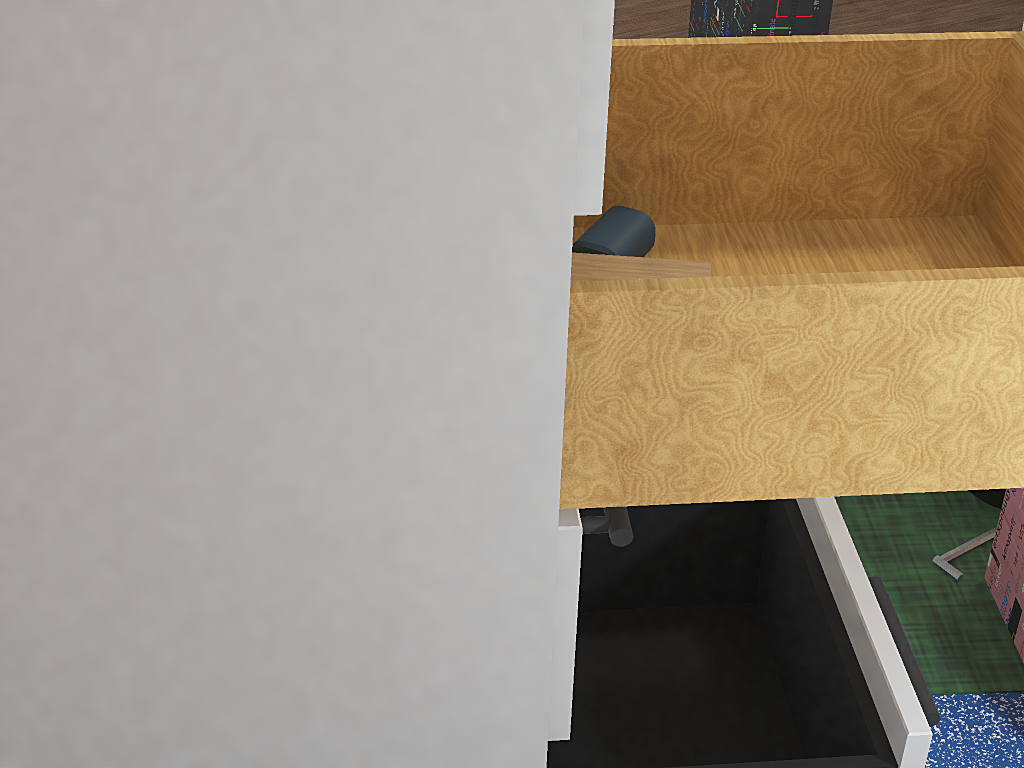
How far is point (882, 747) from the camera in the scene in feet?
2.558

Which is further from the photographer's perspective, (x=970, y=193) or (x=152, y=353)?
(x=970, y=193)

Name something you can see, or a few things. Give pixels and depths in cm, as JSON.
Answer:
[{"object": "hex key", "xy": [960, 551], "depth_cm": 106.0}]

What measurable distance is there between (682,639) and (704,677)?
33 mm

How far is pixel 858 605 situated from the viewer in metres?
0.826

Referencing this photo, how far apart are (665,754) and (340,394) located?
393 mm

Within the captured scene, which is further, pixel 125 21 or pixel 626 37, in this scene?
pixel 626 37

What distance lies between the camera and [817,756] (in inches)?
34.66

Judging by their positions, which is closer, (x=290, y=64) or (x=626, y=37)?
(x=290, y=64)

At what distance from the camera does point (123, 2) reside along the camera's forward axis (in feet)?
1.667

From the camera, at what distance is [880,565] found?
105.3 centimetres

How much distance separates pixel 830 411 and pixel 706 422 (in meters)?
0.050

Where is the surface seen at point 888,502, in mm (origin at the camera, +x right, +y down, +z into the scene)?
(256, 80, 1106)

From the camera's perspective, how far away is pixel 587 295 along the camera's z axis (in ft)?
1.972

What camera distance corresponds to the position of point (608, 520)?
758mm

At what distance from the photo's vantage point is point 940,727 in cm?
94.1

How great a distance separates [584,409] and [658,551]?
361 mm

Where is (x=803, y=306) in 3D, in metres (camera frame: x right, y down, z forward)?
(0.110, -0.029, 0.614)
